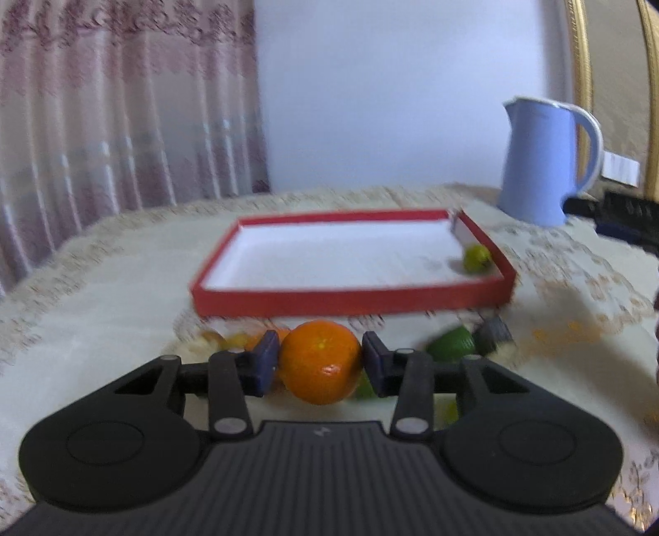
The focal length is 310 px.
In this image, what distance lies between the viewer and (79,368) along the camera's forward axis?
20.9 cm

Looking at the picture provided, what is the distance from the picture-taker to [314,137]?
117.1cm

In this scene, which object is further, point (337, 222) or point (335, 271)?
point (337, 222)

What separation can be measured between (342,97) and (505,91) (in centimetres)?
61.5

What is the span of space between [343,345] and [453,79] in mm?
1110

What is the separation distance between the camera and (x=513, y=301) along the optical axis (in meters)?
0.281

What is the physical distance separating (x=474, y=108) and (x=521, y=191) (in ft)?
2.091

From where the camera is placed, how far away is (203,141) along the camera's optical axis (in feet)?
3.321

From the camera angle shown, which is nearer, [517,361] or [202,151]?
[517,361]

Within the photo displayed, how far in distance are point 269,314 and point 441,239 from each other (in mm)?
260

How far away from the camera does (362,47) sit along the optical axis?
92.6 centimetres

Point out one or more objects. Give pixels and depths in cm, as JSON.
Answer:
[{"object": "blue electric kettle", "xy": [541, 164], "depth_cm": 42.3}, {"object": "red box", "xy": [351, 299], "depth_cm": 26.4}, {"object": "small green fruit", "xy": [475, 258], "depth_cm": 31.0}]

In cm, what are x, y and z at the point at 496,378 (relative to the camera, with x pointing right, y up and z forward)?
(5.1, -3.4, 8.0)

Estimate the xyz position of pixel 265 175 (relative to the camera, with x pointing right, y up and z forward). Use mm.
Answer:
(-286, 417, 1331)

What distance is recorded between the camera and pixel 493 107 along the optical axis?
2.877ft

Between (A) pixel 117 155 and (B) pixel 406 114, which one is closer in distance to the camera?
(A) pixel 117 155

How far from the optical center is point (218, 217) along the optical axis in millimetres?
527

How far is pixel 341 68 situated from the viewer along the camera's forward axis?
0.994m
